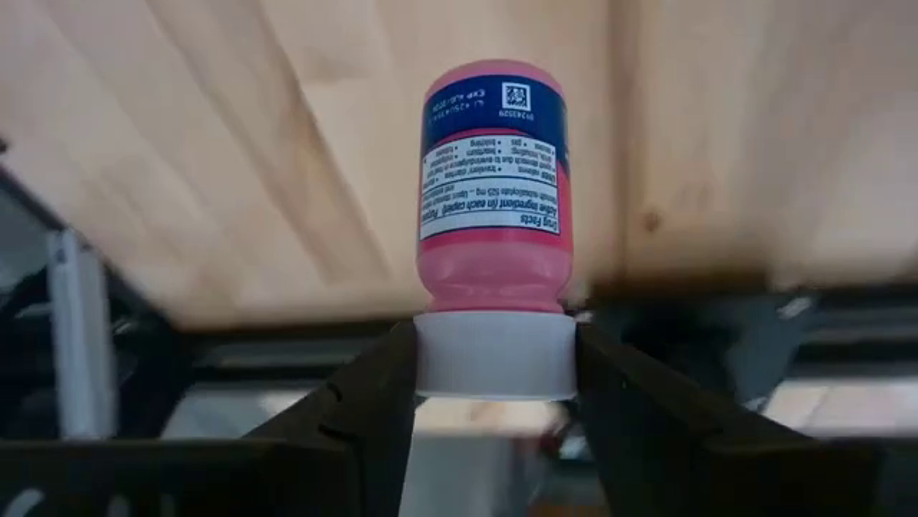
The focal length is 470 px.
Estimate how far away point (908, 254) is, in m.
0.237
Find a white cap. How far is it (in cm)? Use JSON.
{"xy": [495, 352], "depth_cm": 9.3}
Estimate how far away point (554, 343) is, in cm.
9.6
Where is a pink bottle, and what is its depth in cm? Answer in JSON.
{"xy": [495, 181], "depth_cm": 9.9}
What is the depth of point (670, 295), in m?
0.269
